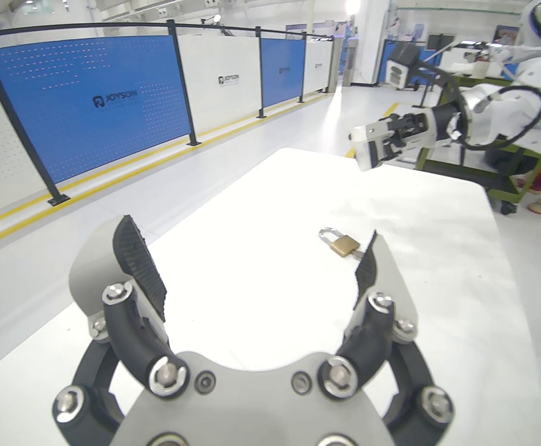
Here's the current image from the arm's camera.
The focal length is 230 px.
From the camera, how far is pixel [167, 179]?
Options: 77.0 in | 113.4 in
77.0 in
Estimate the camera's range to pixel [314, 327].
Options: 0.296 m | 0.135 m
0.296 m
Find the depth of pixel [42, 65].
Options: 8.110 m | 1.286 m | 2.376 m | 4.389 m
1.286 m
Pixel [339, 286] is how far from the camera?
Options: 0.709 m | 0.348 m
0.348 m
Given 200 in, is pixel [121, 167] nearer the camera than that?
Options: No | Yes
Yes
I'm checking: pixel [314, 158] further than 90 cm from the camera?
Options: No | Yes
No
